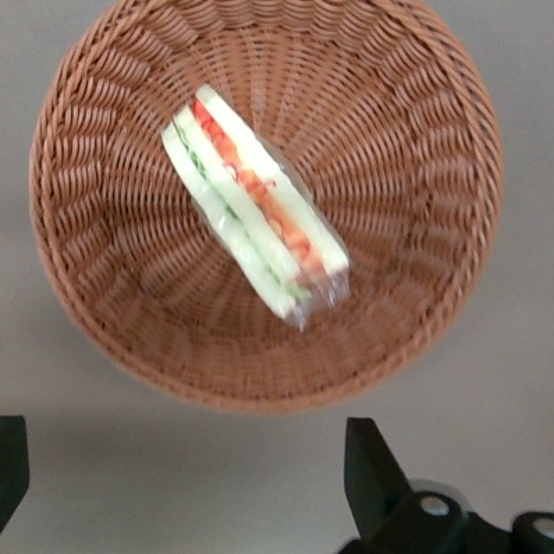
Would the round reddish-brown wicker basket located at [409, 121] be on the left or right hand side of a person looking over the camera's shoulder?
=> Right
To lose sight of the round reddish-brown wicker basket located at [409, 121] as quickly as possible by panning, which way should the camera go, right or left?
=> Left
